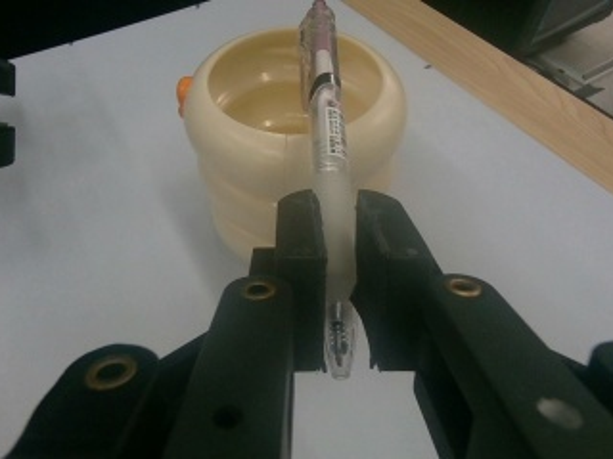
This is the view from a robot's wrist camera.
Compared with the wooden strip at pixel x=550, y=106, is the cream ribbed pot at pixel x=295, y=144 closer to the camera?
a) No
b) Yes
b)
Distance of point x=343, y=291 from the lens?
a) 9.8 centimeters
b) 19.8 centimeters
a)
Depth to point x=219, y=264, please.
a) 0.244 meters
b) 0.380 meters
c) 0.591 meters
a)
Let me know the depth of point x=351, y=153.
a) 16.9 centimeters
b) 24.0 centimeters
a)
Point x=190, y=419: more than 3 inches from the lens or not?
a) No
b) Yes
a)
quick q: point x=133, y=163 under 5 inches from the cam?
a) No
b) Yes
a)
